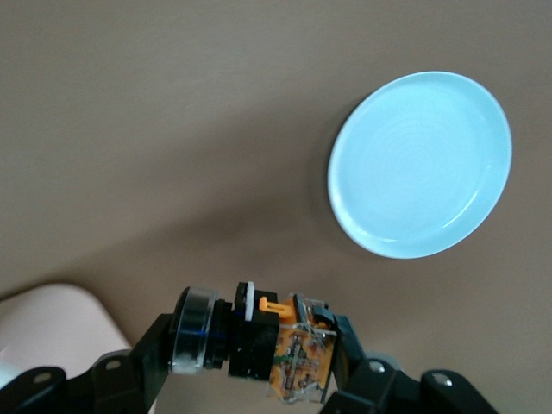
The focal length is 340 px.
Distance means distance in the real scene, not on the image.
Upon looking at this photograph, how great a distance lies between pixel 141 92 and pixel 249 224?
15.8 cm

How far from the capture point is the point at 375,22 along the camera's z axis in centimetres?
29.7

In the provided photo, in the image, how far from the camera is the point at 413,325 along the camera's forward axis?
1.332 ft

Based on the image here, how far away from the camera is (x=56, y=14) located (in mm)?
269

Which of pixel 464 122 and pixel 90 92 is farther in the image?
pixel 464 122

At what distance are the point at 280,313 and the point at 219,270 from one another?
224 millimetres

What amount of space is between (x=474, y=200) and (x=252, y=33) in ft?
0.925

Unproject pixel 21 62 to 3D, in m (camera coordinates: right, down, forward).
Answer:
(-0.215, -0.122, 0.277)

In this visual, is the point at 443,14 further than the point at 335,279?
No

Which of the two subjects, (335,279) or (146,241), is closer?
(146,241)

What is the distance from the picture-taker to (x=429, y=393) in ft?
0.317

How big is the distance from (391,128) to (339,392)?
0.283 m

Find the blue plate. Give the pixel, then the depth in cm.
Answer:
(420, 164), 34.1 cm

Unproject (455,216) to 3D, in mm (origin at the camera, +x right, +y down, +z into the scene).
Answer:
(193, 9, 361)

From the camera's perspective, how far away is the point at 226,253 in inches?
13.77

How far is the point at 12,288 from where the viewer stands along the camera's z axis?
33.5cm

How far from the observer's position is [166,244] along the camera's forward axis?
0.340m

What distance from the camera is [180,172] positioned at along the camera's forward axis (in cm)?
31.9

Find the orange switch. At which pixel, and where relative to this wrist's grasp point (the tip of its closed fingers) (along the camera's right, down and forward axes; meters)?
[289,354], offset (0.015, -0.001, -0.029)
